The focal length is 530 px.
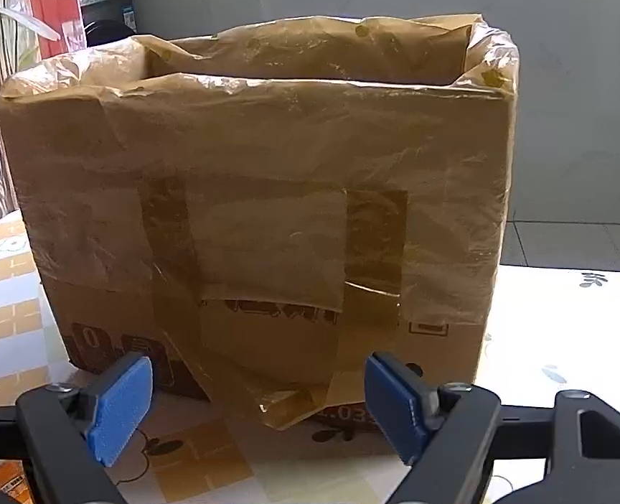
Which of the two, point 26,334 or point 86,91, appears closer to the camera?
point 86,91

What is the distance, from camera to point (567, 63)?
1.263 metres

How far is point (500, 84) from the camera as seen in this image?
0.686ft

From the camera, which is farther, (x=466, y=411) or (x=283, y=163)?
(x=283, y=163)

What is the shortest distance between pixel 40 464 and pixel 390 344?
0.219 m

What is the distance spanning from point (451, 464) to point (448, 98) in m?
0.172

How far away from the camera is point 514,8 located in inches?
48.00

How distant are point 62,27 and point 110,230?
0.628 metres

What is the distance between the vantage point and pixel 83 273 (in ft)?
1.033

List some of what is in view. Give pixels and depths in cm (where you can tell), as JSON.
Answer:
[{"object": "orange packet", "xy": [8, 477]}, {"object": "box", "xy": [259, 202], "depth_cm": 25.6}]

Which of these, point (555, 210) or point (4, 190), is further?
point (555, 210)

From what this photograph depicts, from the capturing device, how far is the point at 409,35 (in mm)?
379

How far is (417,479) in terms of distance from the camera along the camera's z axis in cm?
6.8

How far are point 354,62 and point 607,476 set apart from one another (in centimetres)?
37.8

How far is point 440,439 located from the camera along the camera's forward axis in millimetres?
78

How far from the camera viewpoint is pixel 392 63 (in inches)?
15.34

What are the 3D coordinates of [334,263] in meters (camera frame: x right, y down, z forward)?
(0.012, 0.005, 0.262)

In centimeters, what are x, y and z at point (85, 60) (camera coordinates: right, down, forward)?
(-16.5, -14.3, 35.6)
